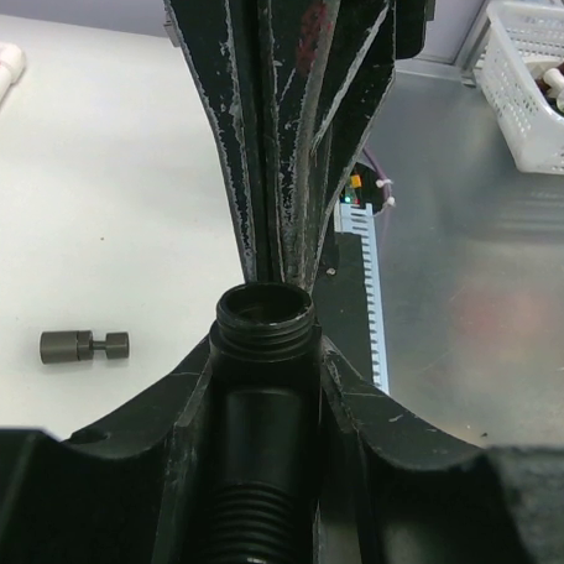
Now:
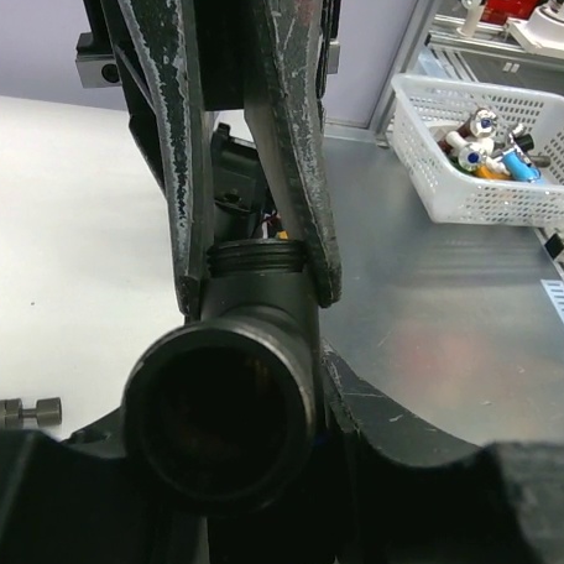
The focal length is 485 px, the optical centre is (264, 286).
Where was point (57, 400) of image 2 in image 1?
[125, 334]
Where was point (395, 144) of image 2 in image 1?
[483, 82]
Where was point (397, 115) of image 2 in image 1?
[490, 49]
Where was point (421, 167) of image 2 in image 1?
[512, 109]
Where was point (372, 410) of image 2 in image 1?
on the gripper
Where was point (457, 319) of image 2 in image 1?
[537, 278]
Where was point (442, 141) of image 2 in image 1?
[539, 80]
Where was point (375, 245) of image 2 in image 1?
[453, 194]
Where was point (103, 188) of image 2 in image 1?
[172, 124]
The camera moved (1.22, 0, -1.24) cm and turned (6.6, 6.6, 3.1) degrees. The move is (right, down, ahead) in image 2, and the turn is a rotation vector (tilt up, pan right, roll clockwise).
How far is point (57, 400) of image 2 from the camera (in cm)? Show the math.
Match in image 1: (125, 334)
Lens distortion: small
With the camera's turn undone = (125, 334) rotated by (-6.6, -6.6, -3.1) degrees = (63, 404)
Parallax in x = 63 - 57 = 6 px, too small to triangulate
Depth by eye ≈ 41.3 cm
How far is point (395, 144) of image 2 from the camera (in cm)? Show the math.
Match in image 1: (483, 82)
Lens distortion: small
With the camera's turn undone = (483, 82) rotated by (-6.6, -6.6, -3.1) degrees = (403, 143)
Parallax in x = 403 - 395 = 8 px, too small to triangulate
Depth by eye ≈ 77.9 cm
